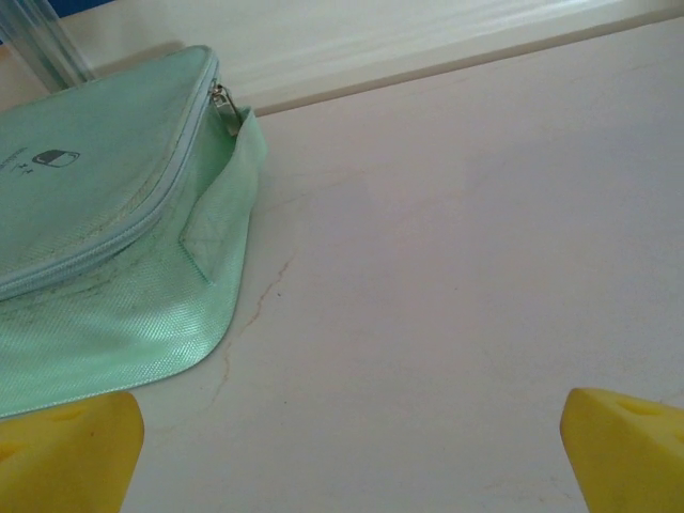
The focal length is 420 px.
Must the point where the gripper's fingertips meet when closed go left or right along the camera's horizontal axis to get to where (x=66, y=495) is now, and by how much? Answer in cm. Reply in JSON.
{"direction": "left", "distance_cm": 4.9}

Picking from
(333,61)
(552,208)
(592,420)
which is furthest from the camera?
(333,61)

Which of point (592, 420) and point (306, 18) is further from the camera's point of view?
point (306, 18)

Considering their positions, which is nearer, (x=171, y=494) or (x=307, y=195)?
(x=171, y=494)

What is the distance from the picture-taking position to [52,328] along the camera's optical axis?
0.186 m

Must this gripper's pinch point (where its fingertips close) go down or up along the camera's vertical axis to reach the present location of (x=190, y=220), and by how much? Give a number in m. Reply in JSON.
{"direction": "up", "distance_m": 0.052}

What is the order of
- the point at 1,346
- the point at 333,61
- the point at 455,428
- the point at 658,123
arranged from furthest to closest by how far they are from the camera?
1. the point at 333,61
2. the point at 658,123
3. the point at 1,346
4. the point at 455,428

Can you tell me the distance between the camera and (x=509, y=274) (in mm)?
213

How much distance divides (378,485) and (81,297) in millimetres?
144

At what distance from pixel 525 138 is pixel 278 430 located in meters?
0.243

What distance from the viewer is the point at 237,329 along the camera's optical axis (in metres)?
0.236

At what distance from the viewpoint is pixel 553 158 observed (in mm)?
266

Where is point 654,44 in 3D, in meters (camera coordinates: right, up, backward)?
(0.245, 0.166, -0.327)

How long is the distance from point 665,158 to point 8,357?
1.183 feet

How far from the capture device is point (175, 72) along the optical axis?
30.4 centimetres

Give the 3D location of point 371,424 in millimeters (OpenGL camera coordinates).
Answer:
(12, -72, -178)

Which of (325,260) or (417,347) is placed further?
(325,260)

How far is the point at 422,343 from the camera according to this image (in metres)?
0.199

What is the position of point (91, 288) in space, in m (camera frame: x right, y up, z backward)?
(-0.106, -0.014, -0.175)

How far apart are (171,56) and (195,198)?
186 millimetres

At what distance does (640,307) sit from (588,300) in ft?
0.066

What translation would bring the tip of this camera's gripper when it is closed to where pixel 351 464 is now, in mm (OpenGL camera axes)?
(2, -49, -75)

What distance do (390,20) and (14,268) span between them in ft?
1.225

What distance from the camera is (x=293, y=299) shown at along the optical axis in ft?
0.789

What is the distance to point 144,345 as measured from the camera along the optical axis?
20.5cm

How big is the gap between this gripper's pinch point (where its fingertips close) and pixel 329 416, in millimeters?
99

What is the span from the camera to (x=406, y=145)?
32.1 cm
